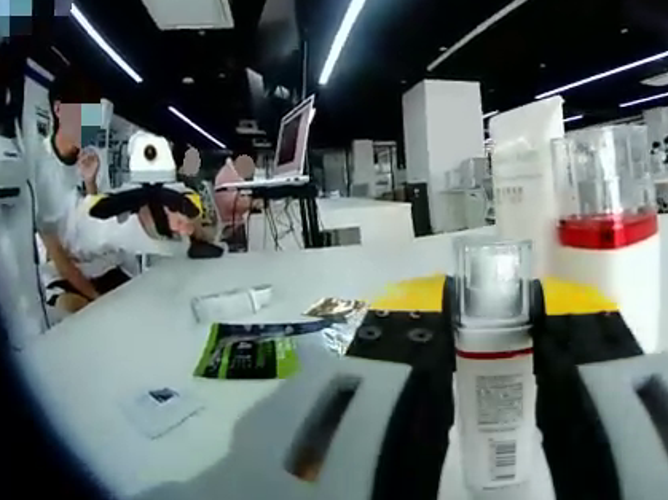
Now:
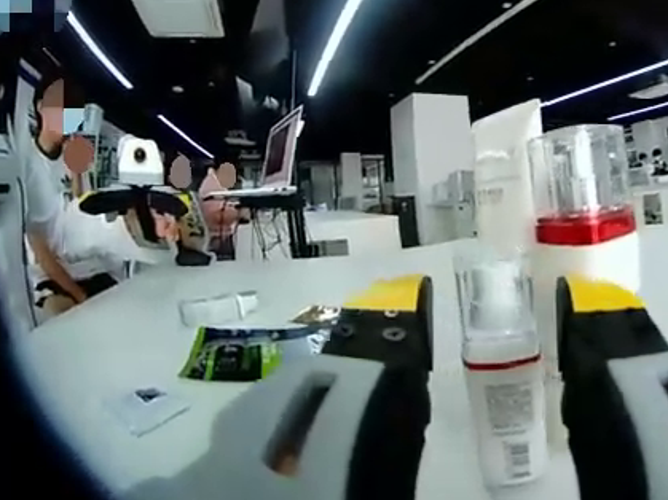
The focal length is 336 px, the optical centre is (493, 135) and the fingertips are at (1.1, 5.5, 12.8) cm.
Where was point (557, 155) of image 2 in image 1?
[580, 155]
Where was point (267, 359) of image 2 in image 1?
[281, 355]
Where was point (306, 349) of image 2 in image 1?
[321, 344]
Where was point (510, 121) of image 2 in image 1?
[530, 118]
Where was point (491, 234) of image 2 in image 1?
[511, 233]
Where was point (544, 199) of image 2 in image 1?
[566, 200]
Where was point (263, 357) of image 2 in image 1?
[278, 353]
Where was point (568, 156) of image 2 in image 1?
[591, 158]
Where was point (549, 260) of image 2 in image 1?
[571, 262]
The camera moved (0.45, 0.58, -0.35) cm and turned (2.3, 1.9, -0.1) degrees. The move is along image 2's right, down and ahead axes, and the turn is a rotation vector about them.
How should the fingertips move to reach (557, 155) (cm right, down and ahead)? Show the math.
In image 1: (580, 155)
Lens distortion: small
Corrected for the turn = (580, 155) rotated by (-2.3, -1.9, 0.1) degrees = (568, 169)
Disparity in y = 169 − 155 = 14 px
Pixels from centre = 169 − 135 = 34 px
Depth = (focal length × move down − pixels from centre × move ahead) / disparity = (336 × 0.58 − 34 × (-0.35)) / 14 = (194.88 − (-11.9)) / 14 = 206.78 / 14 = 14.8 cm
Right of the camera = (x − centre x) × depth / focal length = (557 − 493) × 14.8 / 336 = 2.8 cm
Down from the camera = (y − centre y) × depth / focal length = (155 − 135) × 14.8 / 336 = 0.9 cm
Offset = (right, down, depth) − fingertips = (2.8, 0.9, 14.8) − (1.1, 5.5, 12.8) = (1.7, -4.6, 2.0) cm
Between the fingers? no
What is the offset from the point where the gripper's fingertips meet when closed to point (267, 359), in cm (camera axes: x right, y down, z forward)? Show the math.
In image 1: (281, 355)
Lens distortion: too large to triangulate
Estimated depth ≈ 19.2 cm
Right of the camera ≈ -19.7 cm
Down from the camera ≈ 19.5 cm
Offset = (right, down, depth) − fingertips = (-19.7, 19.5, 19.2) − (1.1, 5.5, 12.8) = (-20.8, 14.0, 6.4) cm
Between the fingers? no
